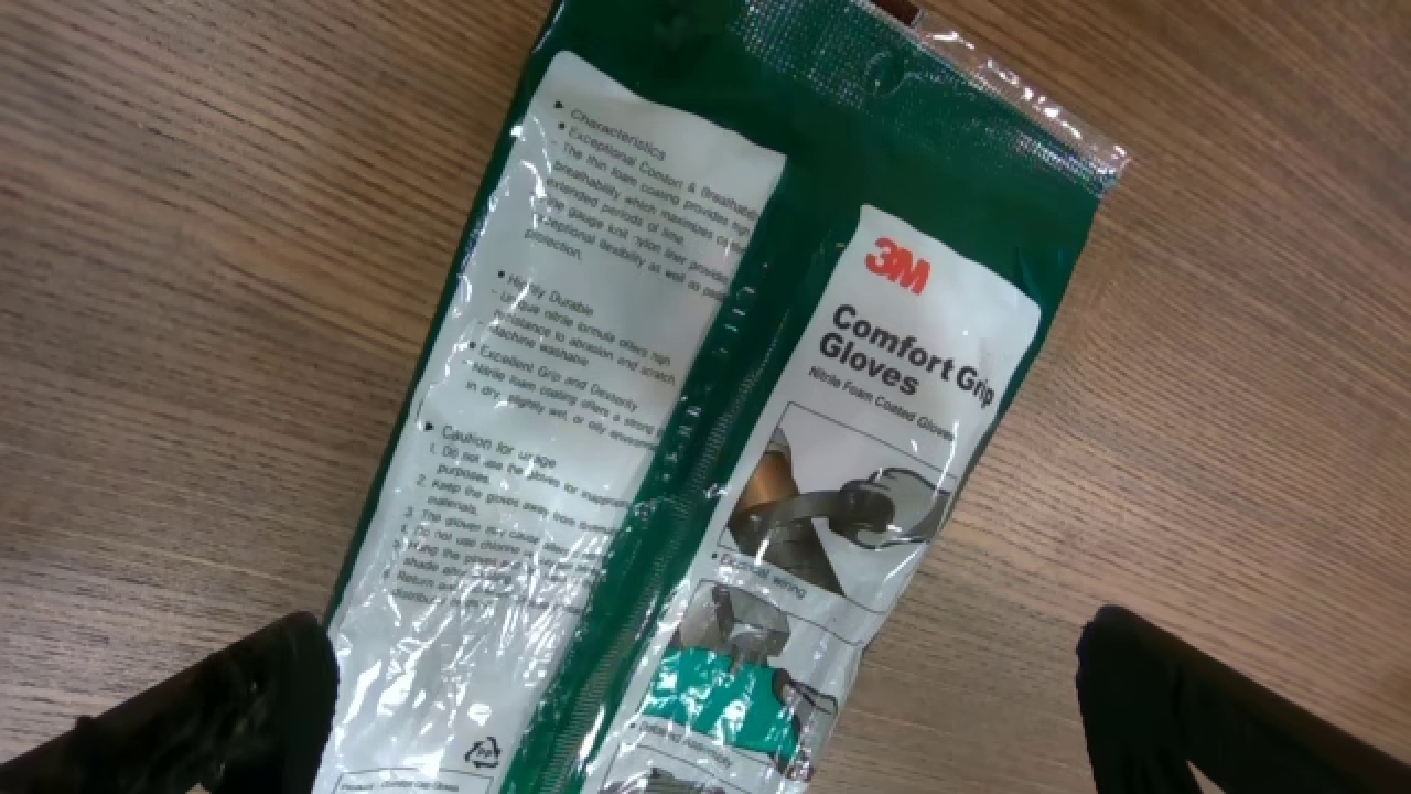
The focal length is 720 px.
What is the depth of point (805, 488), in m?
0.168
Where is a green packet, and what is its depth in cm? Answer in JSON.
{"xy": [790, 190], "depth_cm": 15.2}
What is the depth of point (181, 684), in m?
0.071
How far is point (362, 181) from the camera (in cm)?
14.4
